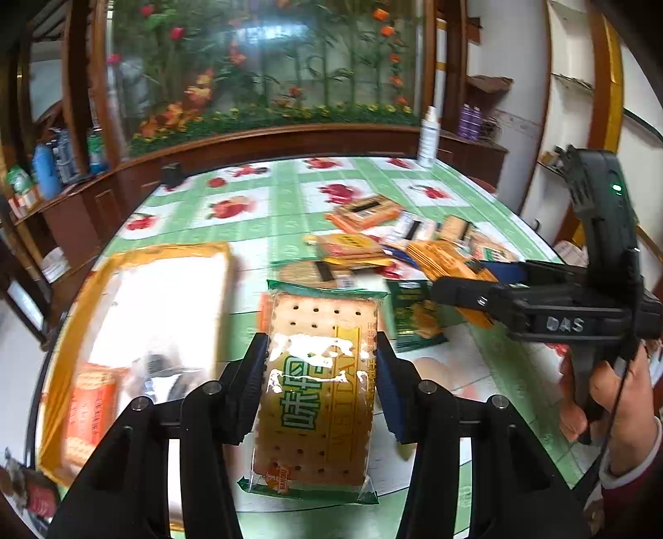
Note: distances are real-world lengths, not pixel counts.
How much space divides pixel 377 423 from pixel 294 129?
1.187m

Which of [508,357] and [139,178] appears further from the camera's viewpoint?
[139,178]

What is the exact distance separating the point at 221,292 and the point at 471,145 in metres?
1.480

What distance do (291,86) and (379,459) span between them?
1316mm

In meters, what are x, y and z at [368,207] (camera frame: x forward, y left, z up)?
(0.372, -0.074, 0.098)

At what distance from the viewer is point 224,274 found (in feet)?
0.840

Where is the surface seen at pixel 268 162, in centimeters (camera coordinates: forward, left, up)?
(58.6, 12.5, 27.4)

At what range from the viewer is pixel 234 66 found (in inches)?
32.64

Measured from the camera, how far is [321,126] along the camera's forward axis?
1.069 meters

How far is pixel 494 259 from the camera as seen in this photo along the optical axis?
29.5 centimetres

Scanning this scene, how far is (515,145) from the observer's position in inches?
41.18

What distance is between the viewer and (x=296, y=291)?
0.402 ft

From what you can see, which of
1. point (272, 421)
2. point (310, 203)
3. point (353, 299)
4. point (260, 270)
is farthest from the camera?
point (310, 203)

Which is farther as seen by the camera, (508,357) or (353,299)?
(508,357)

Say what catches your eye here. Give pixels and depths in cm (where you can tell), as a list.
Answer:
- clear-wrapped cracker pack [316,385]
- orange pack [89,408]
- yellow-rimmed box [165,307]: 23.5 cm

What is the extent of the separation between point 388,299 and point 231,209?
11.80 inches

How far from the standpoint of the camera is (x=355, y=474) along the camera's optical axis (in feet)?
0.255

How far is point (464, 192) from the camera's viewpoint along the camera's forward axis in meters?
0.474
